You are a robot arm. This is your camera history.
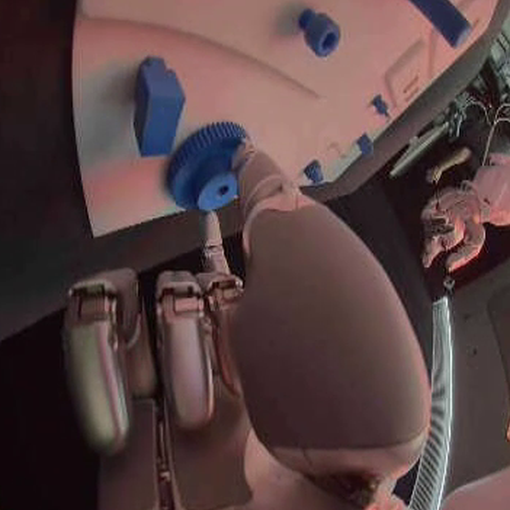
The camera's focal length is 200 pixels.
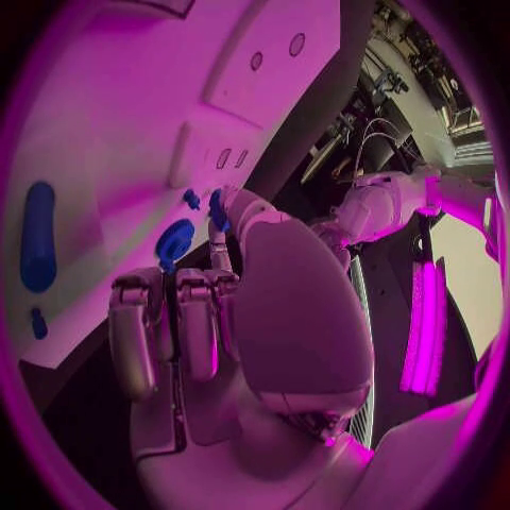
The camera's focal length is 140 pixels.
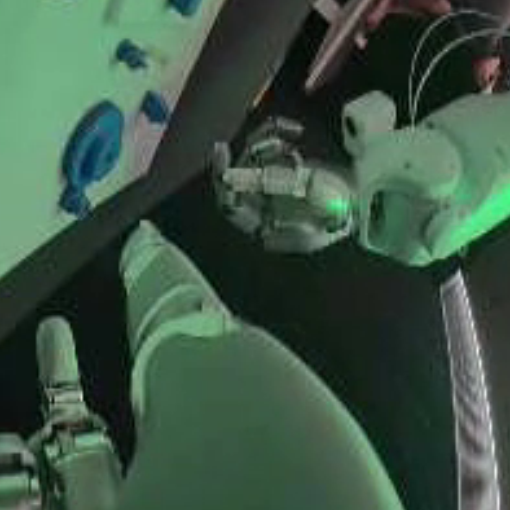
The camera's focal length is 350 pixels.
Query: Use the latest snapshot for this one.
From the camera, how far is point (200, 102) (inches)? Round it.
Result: 18 inches
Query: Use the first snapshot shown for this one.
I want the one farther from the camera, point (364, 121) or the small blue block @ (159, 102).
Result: point (364, 121)
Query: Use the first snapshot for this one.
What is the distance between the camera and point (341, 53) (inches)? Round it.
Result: 3 inches
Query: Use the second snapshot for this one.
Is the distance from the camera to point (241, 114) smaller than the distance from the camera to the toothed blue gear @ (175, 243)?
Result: yes
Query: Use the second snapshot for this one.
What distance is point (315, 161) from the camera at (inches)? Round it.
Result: 50 inches
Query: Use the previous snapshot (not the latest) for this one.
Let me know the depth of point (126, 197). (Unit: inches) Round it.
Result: 3 inches
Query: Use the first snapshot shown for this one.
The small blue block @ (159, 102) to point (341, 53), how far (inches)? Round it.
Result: 4 inches
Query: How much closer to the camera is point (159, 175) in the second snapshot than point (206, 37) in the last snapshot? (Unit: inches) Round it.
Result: 10 inches
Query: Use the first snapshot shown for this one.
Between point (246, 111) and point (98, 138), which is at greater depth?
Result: point (246, 111)
